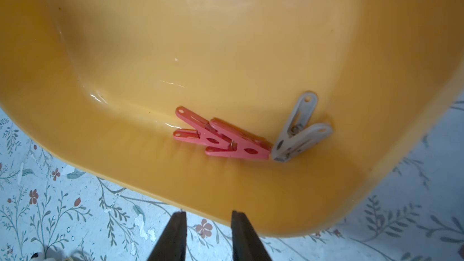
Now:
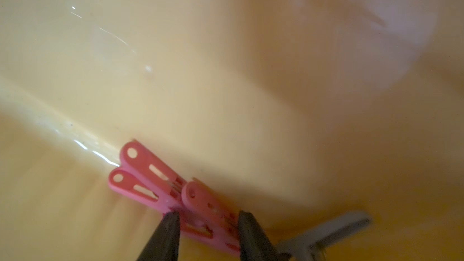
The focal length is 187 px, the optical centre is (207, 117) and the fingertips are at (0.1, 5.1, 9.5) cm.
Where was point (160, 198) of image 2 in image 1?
[201, 133]
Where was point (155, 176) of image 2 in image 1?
[195, 121]
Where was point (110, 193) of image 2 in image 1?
[175, 143]
